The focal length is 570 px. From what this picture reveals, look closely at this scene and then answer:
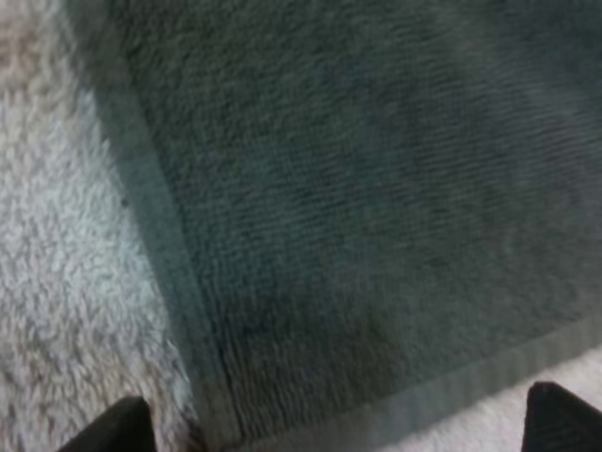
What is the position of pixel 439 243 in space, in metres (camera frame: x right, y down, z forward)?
(0.034, 0.002, 0.154)

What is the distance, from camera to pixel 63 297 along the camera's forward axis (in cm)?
11.4

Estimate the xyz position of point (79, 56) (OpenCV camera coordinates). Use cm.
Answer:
(-4.5, -3.4, 11.0)

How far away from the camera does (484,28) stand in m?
0.154

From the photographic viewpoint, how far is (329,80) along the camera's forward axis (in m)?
0.134

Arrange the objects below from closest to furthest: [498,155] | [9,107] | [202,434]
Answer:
[9,107] < [202,434] < [498,155]

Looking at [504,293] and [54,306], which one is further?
[504,293]

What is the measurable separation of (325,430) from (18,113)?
0.325ft

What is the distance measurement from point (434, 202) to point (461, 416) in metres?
0.063

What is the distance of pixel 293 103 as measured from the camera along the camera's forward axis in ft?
0.427

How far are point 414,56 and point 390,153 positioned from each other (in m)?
0.025

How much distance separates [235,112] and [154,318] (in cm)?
4.8

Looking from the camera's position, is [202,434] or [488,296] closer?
[202,434]

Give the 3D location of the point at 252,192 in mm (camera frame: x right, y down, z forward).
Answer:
(-14, -10, 128)

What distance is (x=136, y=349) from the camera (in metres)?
0.122

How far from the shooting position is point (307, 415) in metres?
0.141

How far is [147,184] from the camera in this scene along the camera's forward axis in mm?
118

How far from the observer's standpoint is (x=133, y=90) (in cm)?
11.5

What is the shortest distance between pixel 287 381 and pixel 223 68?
0.240 ft

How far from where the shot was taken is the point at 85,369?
117 millimetres

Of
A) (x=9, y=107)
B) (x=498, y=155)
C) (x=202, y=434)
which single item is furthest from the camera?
(x=498, y=155)

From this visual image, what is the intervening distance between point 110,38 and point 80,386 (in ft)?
0.228

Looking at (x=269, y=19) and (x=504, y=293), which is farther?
(x=504, y=293)
